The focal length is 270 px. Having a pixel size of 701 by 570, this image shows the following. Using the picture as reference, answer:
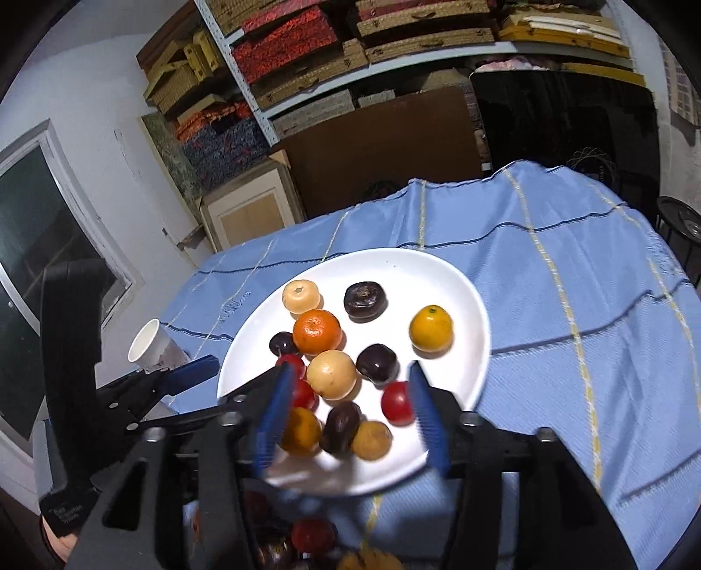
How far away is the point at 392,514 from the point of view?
139mm

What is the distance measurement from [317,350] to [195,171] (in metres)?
1.64

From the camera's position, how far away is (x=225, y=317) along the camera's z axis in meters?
0.38

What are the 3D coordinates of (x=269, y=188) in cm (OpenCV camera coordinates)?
(-39.2, -52.2, 116.5)

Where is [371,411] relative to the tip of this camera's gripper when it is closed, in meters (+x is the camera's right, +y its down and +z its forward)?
(0.014, 0.052, 0.069)

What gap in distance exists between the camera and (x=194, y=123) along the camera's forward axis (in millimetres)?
1101

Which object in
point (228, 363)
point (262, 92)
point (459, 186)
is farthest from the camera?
point (262, 92)

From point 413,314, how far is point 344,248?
0.19 metres

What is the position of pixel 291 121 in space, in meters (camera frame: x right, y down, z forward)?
(-0.280, -0.815, 1.027)

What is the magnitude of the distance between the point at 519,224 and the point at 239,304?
421 millimetres

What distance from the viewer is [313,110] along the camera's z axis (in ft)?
3.21

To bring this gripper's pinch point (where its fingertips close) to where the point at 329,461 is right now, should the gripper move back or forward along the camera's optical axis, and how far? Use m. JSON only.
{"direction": "forward", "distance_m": 0.046}

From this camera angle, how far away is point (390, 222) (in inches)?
16.01

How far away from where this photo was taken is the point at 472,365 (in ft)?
0.57

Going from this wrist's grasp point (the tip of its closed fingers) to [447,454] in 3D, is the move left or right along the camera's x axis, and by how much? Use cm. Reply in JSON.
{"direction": "right", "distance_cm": 2.6}

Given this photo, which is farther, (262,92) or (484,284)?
(262,92)

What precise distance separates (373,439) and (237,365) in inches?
6.84

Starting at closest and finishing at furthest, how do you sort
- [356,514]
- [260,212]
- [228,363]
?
[356,514]
[228,363]
[260,212]

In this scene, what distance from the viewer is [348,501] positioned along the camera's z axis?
155 mm

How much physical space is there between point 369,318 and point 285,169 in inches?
42.39

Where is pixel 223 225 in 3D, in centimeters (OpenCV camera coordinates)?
(-71.4, -40.5, 133.3)

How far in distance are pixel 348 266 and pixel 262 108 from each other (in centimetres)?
113.2

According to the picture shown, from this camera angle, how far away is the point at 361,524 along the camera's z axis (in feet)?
0.46

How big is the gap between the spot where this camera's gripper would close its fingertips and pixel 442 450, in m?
0.07

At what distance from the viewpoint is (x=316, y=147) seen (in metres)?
1.05

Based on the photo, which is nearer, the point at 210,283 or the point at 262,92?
the point at 210,283

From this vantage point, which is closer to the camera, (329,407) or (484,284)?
(329,407)
